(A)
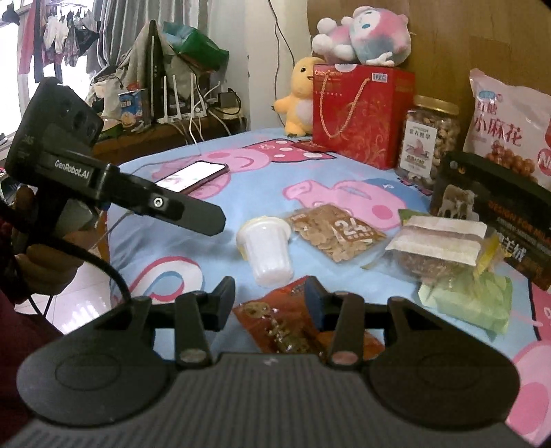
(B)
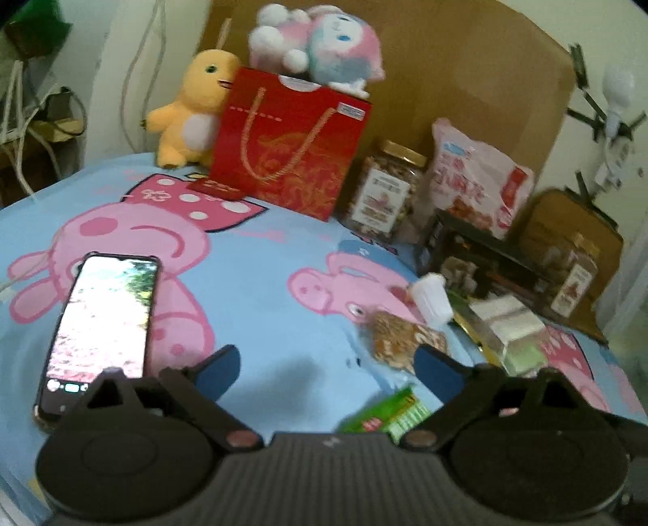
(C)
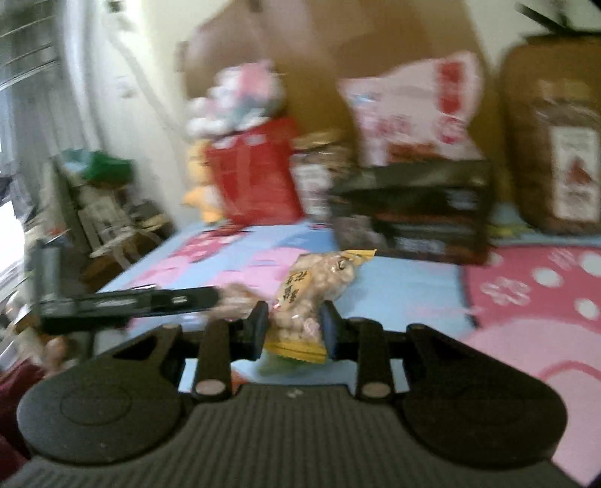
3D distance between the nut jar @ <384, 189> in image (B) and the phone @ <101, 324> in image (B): 399 millimetres
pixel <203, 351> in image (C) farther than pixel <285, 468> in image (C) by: 42 millimetres
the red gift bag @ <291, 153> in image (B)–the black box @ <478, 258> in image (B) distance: 301 millimetres
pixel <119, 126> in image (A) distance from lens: 658 millimetres
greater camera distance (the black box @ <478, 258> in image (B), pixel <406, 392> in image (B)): the black box @ <478, 258> in image (B)
